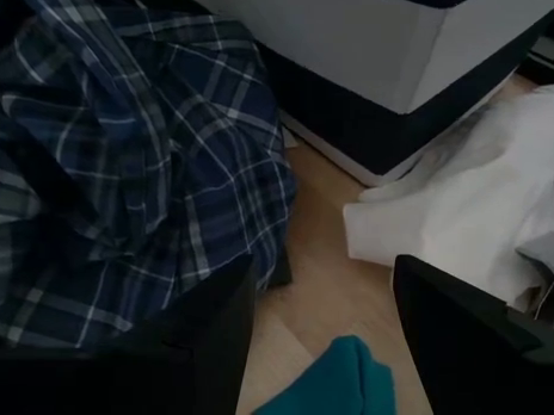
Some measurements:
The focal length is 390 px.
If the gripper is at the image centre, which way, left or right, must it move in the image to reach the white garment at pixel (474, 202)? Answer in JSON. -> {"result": "right"}
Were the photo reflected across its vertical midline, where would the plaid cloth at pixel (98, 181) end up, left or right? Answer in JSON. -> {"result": "right"}
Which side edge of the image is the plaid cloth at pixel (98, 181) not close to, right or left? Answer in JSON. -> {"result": "right"}
